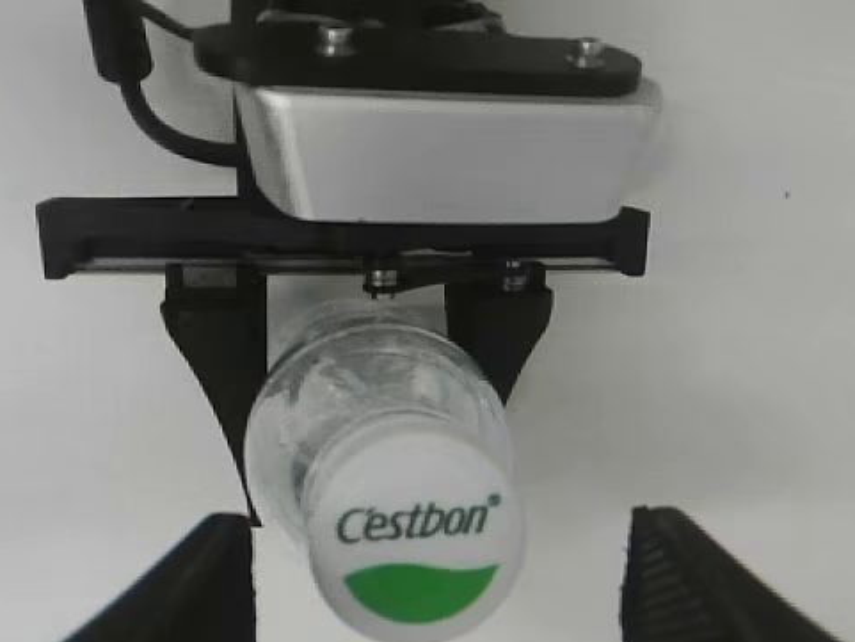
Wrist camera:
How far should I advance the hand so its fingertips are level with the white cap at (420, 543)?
About 0.012m
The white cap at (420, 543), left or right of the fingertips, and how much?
Left 0.004m
